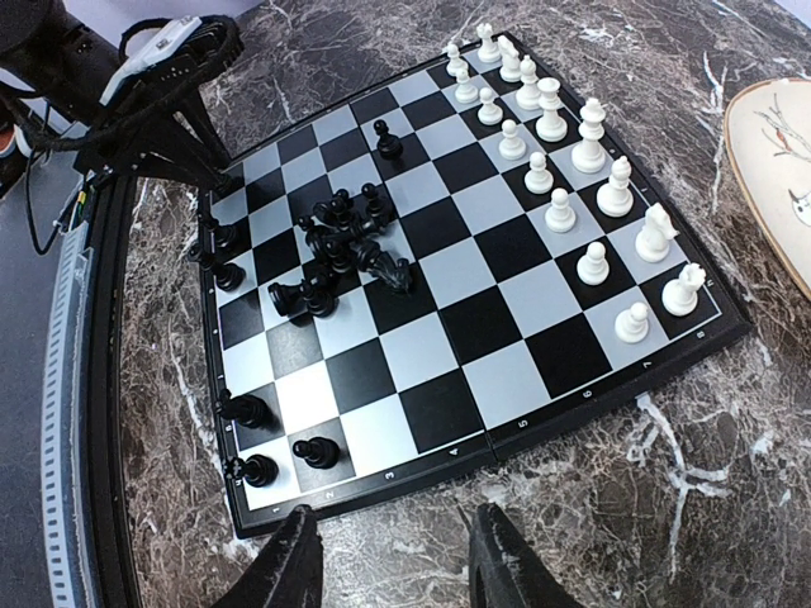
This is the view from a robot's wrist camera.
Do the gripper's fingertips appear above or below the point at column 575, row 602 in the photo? above
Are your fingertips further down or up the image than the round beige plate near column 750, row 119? down
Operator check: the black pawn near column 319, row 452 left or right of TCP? left
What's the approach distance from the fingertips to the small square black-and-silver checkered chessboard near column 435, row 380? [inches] 4 inches
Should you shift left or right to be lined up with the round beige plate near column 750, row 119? right
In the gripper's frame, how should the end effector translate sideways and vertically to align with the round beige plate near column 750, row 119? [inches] right 9 inches / up 4 inches
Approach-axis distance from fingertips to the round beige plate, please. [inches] 7 inches
